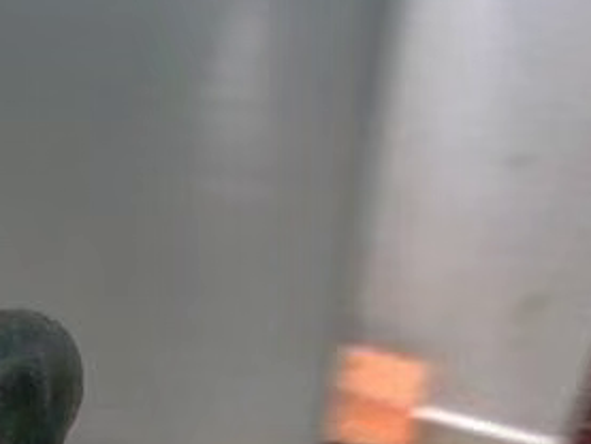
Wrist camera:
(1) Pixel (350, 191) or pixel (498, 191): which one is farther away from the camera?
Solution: pixel (498, 191)
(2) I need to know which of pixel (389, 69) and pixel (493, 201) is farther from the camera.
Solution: pixel (493, 201)
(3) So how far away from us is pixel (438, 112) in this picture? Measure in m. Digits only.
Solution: 0.974
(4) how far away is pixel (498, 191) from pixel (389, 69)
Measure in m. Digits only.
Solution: 0.476
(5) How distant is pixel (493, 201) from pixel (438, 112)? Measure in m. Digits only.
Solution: 0.124
